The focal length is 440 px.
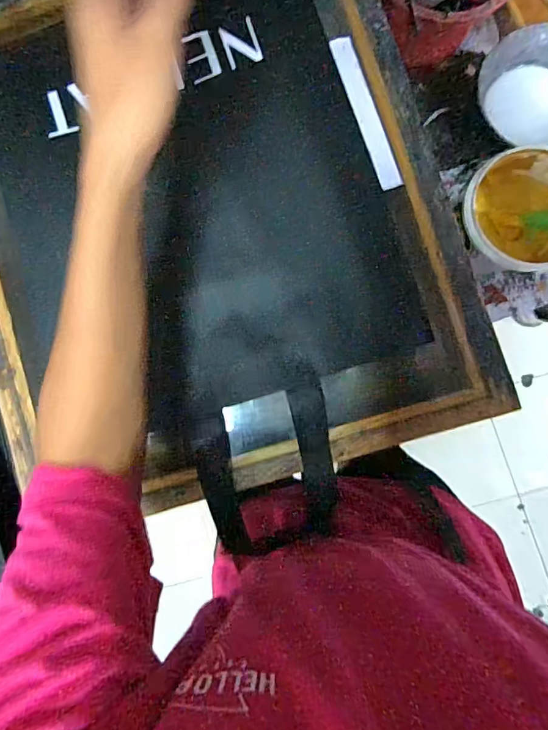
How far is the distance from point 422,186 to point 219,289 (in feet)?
0.745

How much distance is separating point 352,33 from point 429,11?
118 millimetres

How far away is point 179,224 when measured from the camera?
42.4 centimetres

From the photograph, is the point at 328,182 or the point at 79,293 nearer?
the point at 79,293

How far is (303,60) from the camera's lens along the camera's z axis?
1.369 feet

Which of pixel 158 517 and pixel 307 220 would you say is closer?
pixel 307 220

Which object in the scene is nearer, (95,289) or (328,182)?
(95,289)

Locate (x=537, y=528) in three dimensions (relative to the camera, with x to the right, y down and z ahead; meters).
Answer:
(0.740, 0.452, 1.392)

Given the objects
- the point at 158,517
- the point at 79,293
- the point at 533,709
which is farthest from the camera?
the point at 158,517

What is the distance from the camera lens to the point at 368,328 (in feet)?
1.476

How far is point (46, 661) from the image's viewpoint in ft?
0.680

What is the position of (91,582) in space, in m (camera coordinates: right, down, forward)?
(-0.098, 0.115, 0.244)

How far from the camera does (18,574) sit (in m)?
0.243

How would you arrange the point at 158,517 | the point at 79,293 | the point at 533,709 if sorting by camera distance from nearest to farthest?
the point at 79,293 → the point at 533,709 → the point at 158,517

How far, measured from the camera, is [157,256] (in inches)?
16.70

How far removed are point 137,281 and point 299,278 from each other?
19.4 cm

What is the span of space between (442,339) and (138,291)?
11.76 inches

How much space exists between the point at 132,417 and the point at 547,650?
0.372 metres

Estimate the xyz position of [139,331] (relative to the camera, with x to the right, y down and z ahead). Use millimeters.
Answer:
(-97, -25, 308)

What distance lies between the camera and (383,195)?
0.432 metres

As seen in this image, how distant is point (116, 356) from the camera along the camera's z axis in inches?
11.80

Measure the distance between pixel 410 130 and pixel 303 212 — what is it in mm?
132

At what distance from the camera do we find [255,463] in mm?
460
